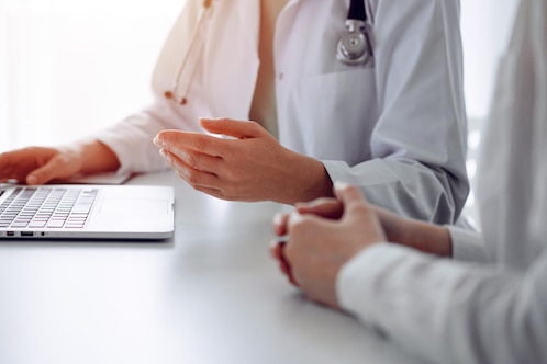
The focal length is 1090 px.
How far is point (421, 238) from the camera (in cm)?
98.2
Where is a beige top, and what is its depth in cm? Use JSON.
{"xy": [270, 8], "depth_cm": 153.3}
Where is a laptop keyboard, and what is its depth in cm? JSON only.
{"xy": [44, 208], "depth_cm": 117.5}
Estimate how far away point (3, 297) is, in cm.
97.1
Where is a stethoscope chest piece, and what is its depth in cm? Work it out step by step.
Location: (354, 44)
Opposite edges: (352, 64), (357, 20)
Size in the image = sqrt((357 - 352)^2 + (64 - 20)^2) = 44 px
Real size: about 5.5 cm
Distance = focal length * real size / size in the image = 1090 * 5.5 / 44 = 136.2 cm
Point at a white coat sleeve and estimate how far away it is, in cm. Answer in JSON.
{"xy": [414, 90], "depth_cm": 126.5}
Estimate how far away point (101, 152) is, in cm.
142.6
